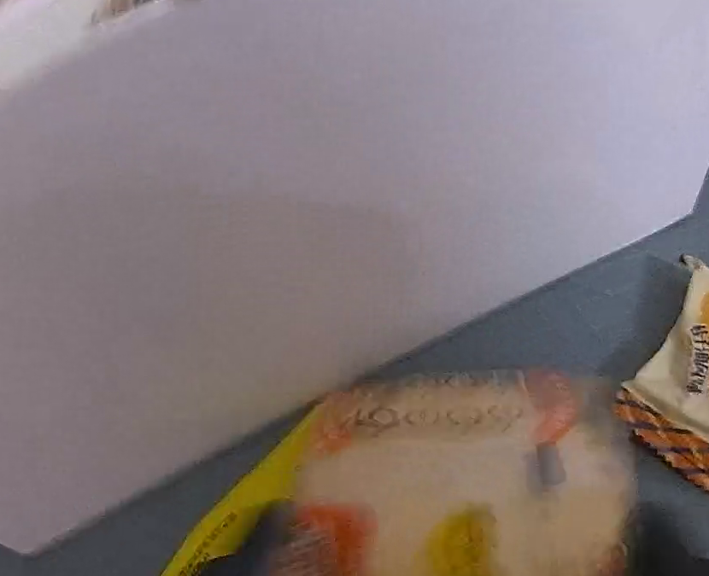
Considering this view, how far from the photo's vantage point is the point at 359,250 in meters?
0.124

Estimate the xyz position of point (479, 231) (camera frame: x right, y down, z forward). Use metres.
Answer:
(0.033, -0.016, 0.139)

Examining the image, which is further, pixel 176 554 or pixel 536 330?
pixel 536 330

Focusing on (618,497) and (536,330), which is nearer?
(618,497)

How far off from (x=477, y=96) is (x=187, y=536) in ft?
0.442

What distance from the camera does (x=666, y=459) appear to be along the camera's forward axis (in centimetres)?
11.9

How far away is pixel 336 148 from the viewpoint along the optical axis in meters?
0.102

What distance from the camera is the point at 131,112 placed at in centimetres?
7.8

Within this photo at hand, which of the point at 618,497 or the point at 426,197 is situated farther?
the point at 426,197

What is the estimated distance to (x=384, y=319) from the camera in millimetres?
146

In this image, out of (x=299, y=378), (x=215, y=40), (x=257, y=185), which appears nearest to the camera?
(x=215, y=40)

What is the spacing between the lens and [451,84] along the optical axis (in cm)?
10.2

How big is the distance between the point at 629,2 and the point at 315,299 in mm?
106

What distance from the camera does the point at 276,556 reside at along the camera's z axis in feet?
0.311

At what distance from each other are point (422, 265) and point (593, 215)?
6.2 centimetres

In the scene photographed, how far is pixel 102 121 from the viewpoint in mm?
77

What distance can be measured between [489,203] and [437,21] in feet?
0.180

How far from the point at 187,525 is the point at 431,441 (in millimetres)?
78

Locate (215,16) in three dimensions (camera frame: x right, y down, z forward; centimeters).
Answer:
(-2.4, -4.3, 7.4)

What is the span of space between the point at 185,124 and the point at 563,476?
0.099 metres

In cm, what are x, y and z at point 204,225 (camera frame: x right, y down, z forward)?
(-3.0, -1.3, 10.0)

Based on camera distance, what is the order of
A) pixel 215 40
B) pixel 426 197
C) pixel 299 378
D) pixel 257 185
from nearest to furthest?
pixel 215 40
pixel 257 185
pixel 426 197
pixel 299 378

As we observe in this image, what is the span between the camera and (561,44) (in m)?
0.104
